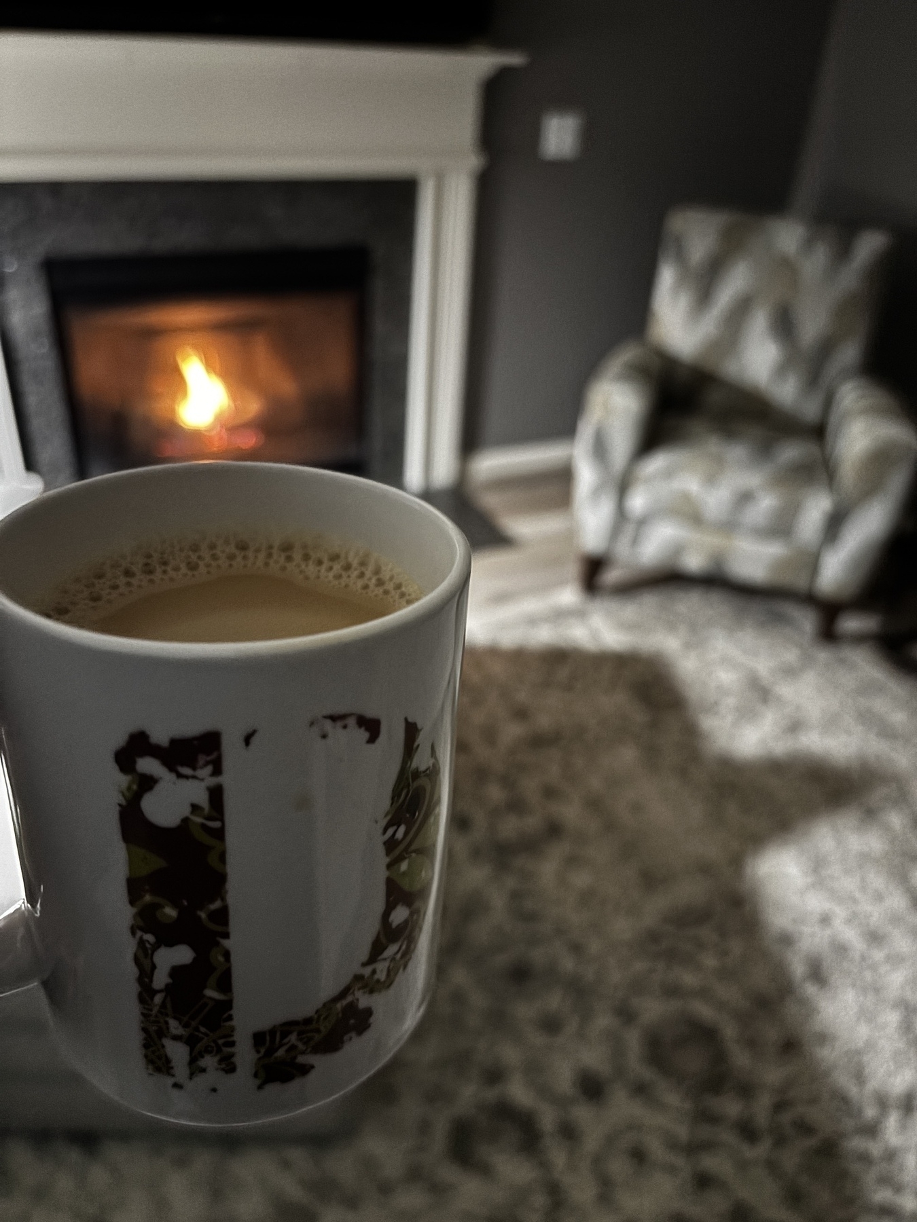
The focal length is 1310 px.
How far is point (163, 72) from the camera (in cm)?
329.3
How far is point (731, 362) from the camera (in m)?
3.81
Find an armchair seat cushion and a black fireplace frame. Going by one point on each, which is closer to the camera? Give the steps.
Armchair seat cushion: pixel (733, 483), depth ≈ 326.4 cm
Black fireplace frame: pixel (209, 284), depth ≈ 369.4 cm
Depths: 326.4 < 369.4
Closer: armchair seat cushion
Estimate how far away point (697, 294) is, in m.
3.81
